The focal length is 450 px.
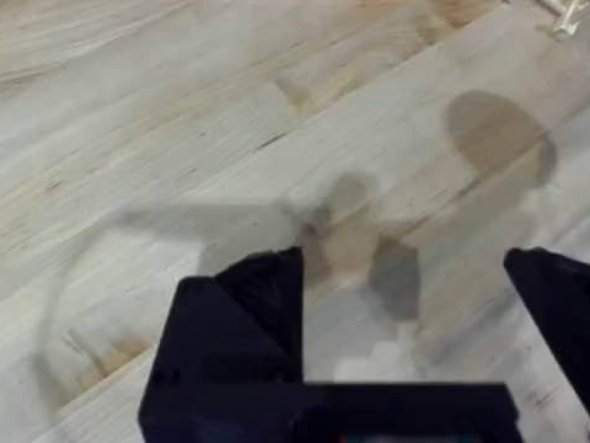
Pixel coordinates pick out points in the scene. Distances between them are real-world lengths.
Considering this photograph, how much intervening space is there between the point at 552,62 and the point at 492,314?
0.265 meters

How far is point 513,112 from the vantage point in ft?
1.438

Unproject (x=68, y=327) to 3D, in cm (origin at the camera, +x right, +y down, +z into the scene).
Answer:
(-17.3, 8.1, 34.4)

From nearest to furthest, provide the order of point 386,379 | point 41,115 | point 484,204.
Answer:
point 41,115 → point 386,379 → point 484,204

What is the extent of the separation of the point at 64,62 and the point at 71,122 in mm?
50

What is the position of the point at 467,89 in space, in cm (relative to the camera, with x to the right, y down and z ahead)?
(16.7, -12.8, 43.2)

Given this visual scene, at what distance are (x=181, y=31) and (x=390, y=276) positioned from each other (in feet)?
0.914

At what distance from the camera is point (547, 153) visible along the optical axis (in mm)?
441

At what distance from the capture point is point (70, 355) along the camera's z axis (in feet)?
1.122

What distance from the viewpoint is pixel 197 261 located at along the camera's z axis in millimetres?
367

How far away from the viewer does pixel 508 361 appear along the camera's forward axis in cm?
40.8

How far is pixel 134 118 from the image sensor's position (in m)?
0.371

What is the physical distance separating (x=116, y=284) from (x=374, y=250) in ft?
0.710

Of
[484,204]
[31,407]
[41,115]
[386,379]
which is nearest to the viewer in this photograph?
[31,407]

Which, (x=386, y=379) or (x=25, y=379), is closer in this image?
(x=25, y=379)

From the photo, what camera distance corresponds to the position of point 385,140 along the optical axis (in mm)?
410

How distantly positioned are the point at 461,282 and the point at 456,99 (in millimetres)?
175

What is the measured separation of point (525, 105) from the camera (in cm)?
44.2

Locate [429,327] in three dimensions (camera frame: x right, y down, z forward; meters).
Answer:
(0.121, 0.095, 0.398)

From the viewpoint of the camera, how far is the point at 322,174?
0.395m

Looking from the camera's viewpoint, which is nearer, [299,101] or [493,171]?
[299,101]

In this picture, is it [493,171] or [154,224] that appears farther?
[493,171]

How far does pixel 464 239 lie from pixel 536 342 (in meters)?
0.120
